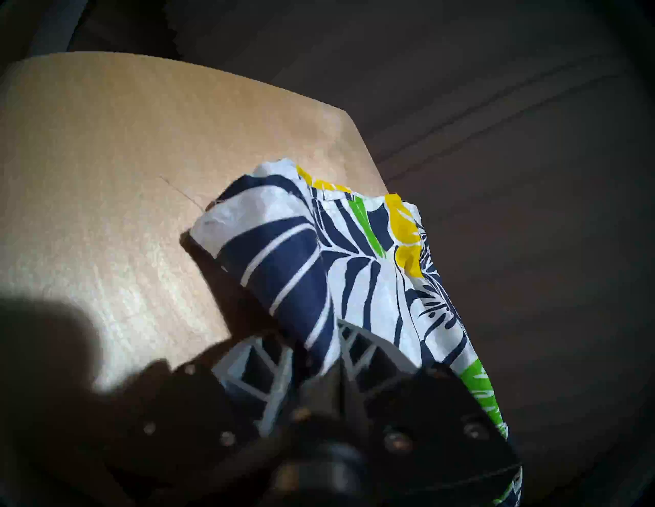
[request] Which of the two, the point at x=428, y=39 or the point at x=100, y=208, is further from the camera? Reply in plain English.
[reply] Out of the point at x=428, y=39 and the point at x=100, y=208, the one further from the camera is the point at x=428, y=39.
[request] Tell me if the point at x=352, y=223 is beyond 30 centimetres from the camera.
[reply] No.
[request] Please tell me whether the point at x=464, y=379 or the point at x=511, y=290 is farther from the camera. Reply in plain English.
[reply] Between the point at x=464, y=379 and the point at x=511, y=290, the one lying at greater depth is the point at x=511, y=290.
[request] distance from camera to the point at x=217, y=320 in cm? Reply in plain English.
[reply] From the viewpoint of this photo, the point at x=217, y=320 is 9.6 centimetres away.
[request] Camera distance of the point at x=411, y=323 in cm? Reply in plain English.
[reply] The range from the camera to the point at x=411, y=323 is 19.2 centimetres.
